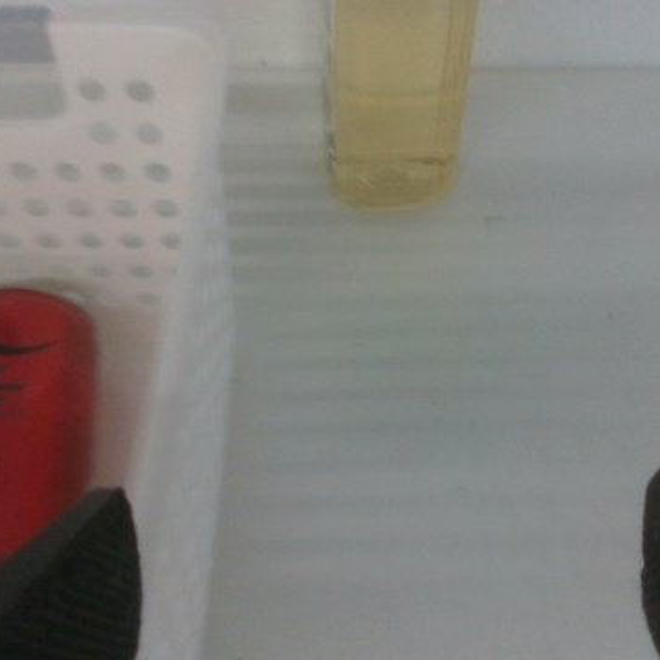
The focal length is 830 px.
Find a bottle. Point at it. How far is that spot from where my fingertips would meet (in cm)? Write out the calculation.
Where the fingertips would meet: pixel (397, 545), depth ≈ 11.9 cm
Bottle: pixel (400, 39), depth ≈ 34.4 cm
Ahead = object depth - fingertip depth = 34.4 - 11.9 = 22.5 cm
Right of the fingertips ≈ 0.9 cm
Down from the fingertips ≈ -15.1 cm
Total distance = sqrt(ahead^2 + right^2 + down^2) = sqrt(22.5^2 + 0.9^2 + (-15.1)^2) = 27.1 cm
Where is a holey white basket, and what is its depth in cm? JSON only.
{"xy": [0, 129], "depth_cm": 27.6}
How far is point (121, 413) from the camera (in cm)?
33.0
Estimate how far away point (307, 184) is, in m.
0.437
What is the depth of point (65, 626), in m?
0.094
